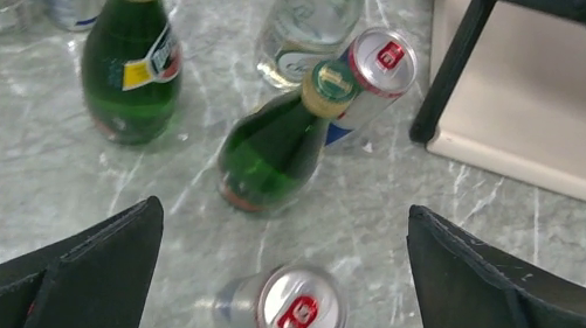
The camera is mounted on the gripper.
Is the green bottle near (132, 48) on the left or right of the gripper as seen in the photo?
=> Left
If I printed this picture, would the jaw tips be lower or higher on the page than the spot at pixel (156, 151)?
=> Lower
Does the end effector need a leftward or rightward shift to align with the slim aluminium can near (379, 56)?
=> Right
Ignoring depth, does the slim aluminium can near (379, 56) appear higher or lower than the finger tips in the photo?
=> Higher
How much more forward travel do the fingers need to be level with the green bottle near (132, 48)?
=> Around 12.9 centimetres
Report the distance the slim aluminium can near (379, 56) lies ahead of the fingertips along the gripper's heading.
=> Around 17.7 centimetres
